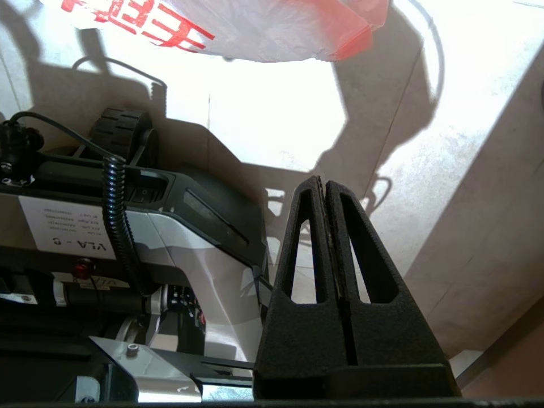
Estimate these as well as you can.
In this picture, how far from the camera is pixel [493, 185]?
The depth is 686 mm.
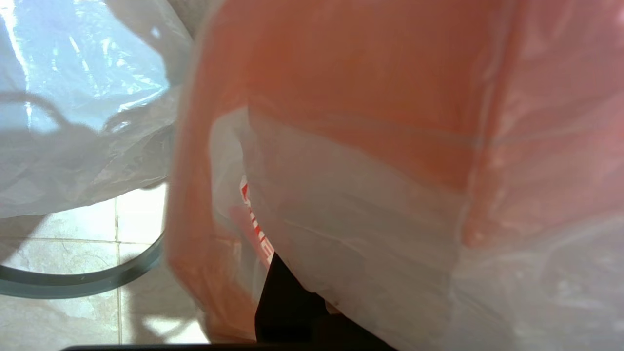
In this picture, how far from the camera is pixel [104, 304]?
The depth is 369 mm.
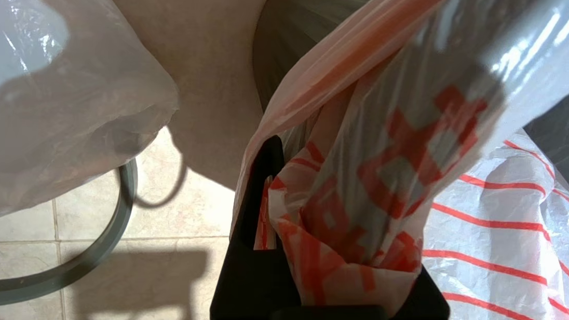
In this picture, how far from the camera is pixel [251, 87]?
The depth is 343 mm.
